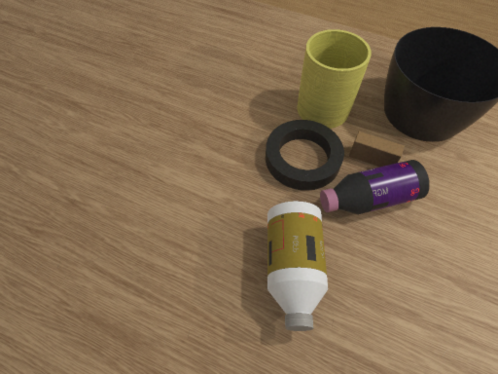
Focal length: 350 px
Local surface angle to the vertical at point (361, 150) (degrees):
0
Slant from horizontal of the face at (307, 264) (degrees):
14
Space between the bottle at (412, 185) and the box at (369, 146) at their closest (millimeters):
7
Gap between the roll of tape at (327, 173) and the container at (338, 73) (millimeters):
10
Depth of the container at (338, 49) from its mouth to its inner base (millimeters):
114
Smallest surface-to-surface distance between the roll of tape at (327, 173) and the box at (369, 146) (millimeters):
13
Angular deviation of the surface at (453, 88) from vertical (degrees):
16
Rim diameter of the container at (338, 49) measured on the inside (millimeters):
83
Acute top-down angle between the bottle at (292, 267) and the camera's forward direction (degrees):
1
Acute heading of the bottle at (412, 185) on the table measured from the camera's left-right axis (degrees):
15
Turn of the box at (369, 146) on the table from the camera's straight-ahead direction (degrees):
67
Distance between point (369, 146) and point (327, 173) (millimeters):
75
